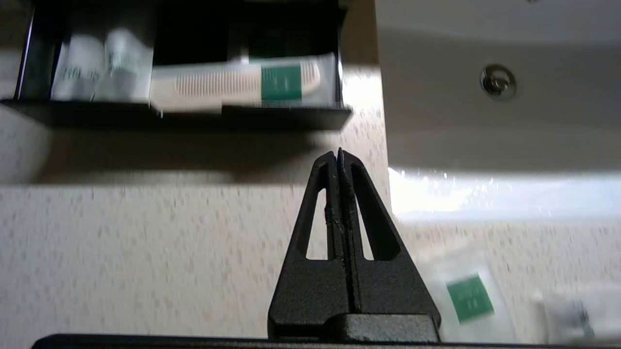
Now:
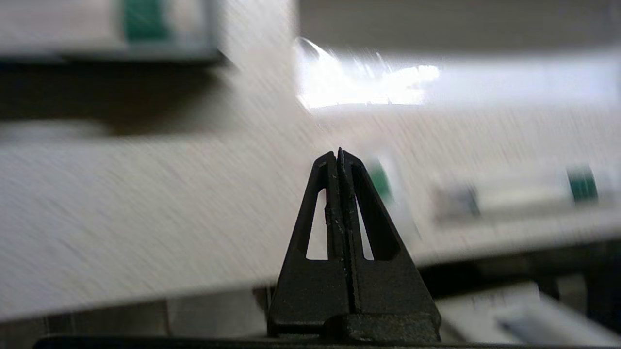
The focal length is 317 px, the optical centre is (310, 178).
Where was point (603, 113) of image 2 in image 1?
out of view
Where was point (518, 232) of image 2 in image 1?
out of view
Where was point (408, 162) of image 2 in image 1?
[505, 277]
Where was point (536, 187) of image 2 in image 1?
out of view
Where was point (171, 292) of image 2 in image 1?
out of view
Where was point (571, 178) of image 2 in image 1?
out of view
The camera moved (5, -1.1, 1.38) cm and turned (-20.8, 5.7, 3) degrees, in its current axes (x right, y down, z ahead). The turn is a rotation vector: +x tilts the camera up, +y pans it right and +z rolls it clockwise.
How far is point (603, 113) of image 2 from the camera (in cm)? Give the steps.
Same point in image 1: out of view, so can't triangulate
Depth by eye ≈ 32.3 cm
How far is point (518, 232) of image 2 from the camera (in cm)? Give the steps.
Same point in image 1: out of view, so can't triangulate
Depth by eye ≈ 29.3 cm
